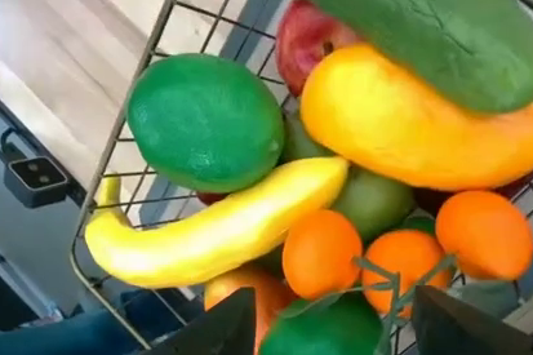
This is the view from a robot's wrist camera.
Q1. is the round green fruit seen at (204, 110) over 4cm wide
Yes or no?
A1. yes

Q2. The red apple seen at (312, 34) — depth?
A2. 22.5cm

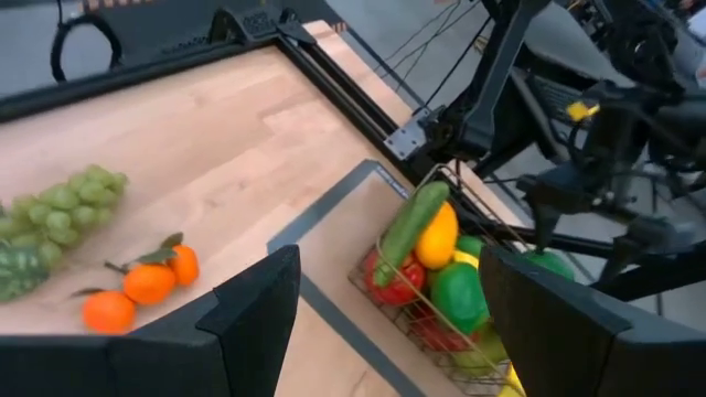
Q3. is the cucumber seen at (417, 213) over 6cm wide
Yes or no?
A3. no

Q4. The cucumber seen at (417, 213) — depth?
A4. 45.3cm

